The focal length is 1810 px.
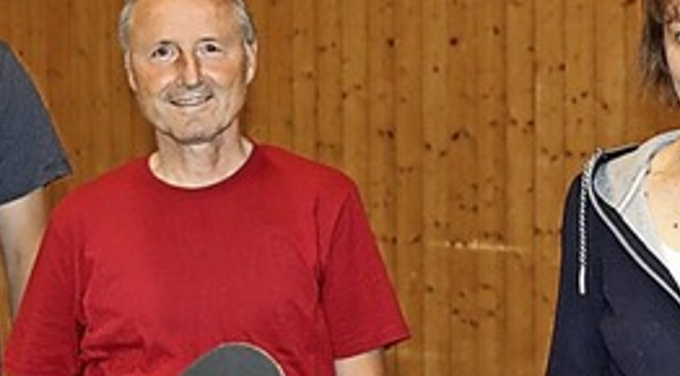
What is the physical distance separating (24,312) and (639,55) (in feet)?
3.22

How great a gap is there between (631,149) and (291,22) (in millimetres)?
6011

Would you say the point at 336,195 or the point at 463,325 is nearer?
the point at 336,195

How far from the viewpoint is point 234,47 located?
251 centimetres

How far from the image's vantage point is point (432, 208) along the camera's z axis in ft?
25.5

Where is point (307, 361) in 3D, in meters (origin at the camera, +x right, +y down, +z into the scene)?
(-0.05, 0.25, 2.58)

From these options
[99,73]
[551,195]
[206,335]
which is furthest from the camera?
[99,73]

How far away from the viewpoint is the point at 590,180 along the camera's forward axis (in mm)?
2218

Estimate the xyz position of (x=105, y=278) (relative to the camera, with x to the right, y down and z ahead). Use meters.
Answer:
(-0.33, 0.13, 2.53)

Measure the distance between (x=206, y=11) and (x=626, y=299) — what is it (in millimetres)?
738

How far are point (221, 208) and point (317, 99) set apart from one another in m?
5.58

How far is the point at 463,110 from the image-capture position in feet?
25.0

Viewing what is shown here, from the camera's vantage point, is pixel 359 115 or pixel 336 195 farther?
pixel 359 115

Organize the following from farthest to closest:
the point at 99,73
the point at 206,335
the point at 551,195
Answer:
the point at 99,73 → the point at 551,195 → the point at 206,335

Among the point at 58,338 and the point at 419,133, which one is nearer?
the point at 58,338

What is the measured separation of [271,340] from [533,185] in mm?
4930

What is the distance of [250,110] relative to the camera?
8.44 m

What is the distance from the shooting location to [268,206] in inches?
101

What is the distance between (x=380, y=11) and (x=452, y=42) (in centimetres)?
42

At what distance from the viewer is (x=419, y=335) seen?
7.85 m

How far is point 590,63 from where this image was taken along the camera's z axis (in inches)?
282

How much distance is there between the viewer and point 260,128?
834cm

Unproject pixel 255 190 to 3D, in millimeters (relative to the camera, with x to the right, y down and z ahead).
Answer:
(-119, 4, 2581)
